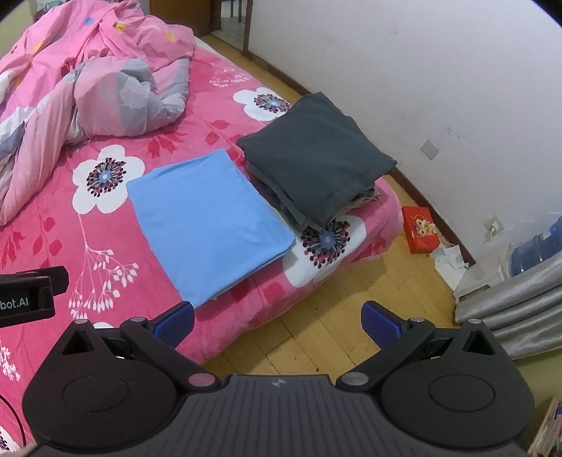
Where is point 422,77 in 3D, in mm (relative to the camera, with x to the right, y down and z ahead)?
(669, -764, 905)

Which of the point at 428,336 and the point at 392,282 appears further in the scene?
the point at 392,282

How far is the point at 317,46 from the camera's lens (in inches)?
49.51

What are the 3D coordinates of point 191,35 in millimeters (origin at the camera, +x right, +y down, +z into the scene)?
(-427, -1019, 945)

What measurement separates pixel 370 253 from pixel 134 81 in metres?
0.838

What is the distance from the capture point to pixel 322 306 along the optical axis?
102.4 cm

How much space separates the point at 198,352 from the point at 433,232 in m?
1.221

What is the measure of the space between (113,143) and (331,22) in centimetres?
130.1

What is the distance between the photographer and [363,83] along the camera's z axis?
1197 mm

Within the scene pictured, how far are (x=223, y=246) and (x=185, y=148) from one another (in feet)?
1.239

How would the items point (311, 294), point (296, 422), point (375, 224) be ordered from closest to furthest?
1. point (296, 422)
2. point (375, 224)
3. point (311, 294)

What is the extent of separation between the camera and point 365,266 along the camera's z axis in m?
1.120

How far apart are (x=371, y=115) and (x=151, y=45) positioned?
1164 millimetres

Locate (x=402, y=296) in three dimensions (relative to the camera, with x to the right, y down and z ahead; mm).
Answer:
(567, 249, 1085)

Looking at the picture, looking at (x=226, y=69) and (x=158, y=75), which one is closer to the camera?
(x=158, y=75)

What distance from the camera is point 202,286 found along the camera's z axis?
43.2 cm

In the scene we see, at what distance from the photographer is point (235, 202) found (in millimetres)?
496

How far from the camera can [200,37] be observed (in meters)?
1.999

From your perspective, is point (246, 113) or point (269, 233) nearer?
point (269, 233)

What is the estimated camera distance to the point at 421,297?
1.095m

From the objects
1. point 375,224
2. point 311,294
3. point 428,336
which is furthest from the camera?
point 311,294

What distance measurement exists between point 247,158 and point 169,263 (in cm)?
27.1

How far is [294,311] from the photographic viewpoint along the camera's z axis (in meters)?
0.998
